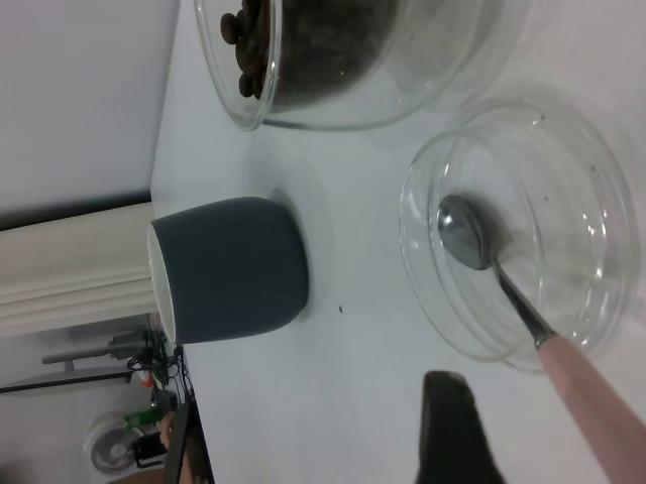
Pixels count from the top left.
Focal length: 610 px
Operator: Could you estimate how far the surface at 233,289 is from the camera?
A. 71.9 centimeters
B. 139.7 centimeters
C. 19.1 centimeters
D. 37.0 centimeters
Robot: D
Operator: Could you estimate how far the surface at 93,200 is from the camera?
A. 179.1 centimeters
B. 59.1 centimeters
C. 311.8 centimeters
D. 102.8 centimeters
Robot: D
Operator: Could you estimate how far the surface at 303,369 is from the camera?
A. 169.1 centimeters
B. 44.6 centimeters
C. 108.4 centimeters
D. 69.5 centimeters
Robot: B
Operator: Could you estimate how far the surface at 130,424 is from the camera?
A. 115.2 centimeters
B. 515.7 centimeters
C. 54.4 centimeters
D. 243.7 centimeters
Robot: D
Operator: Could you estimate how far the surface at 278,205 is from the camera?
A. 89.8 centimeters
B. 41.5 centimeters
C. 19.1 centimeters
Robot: B
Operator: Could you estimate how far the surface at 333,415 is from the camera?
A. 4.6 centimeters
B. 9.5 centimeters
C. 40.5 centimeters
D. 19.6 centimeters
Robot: C
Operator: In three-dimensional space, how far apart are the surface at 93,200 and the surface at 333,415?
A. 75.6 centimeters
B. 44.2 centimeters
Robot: A
